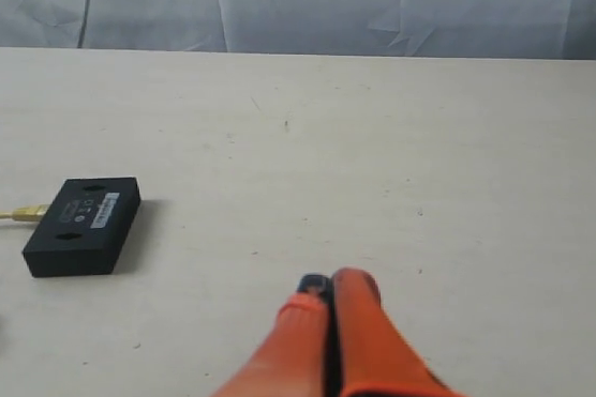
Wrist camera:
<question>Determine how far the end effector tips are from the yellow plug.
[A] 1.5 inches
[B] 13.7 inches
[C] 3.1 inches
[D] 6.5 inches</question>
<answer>B</answer>
